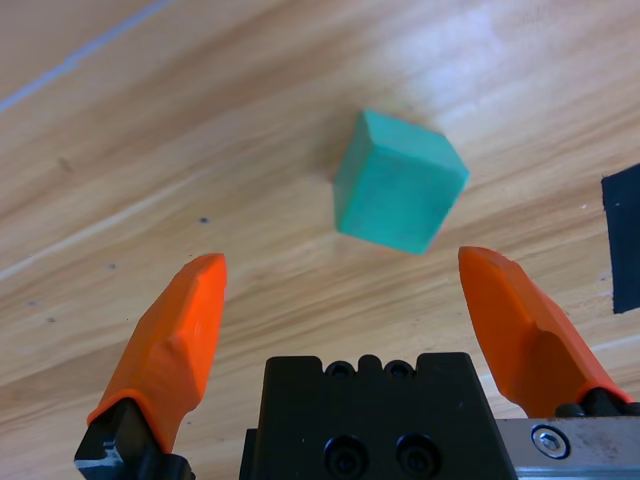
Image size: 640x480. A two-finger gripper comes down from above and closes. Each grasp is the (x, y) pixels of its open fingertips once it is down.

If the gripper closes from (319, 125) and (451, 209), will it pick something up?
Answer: Yes

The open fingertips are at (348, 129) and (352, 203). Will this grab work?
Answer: No

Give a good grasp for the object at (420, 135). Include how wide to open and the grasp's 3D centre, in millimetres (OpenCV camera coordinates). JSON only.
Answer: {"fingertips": [[299, 139], [477, 193]], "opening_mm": 86, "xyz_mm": [33, -34, 176]}

